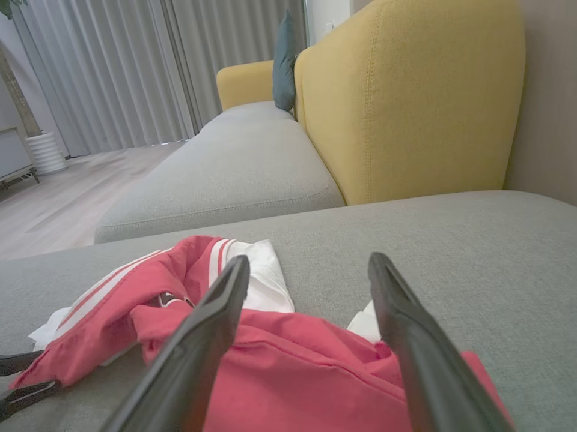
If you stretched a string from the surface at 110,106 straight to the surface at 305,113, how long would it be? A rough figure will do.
3.0 m.

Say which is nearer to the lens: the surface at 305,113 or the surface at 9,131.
The surface at 305,113.

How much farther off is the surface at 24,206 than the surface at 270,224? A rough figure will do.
1.7 m.

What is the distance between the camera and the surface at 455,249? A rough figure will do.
0.3 m.

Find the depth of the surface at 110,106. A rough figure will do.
3.5 m.

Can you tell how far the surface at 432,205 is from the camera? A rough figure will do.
0.4 m.

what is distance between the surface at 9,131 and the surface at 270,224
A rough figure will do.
3.1 m.

